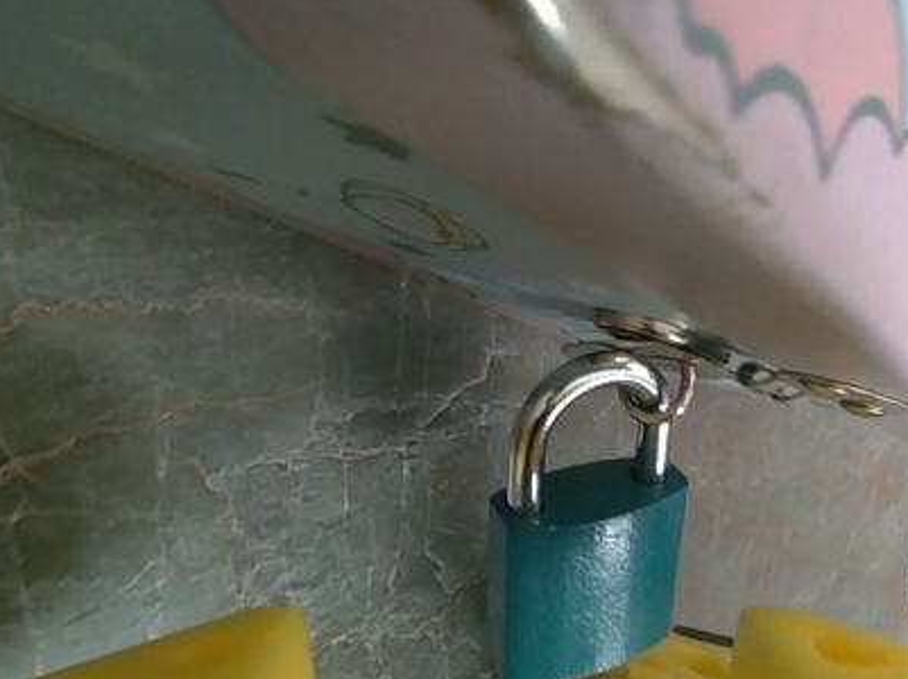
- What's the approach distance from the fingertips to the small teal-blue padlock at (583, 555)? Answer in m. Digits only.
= 0.013
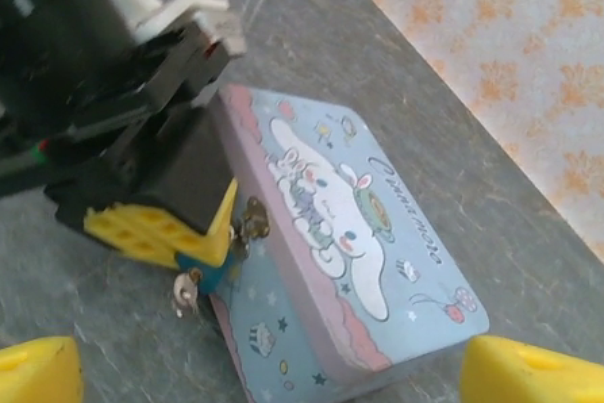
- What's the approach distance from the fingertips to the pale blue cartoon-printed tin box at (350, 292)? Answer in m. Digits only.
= 0.131
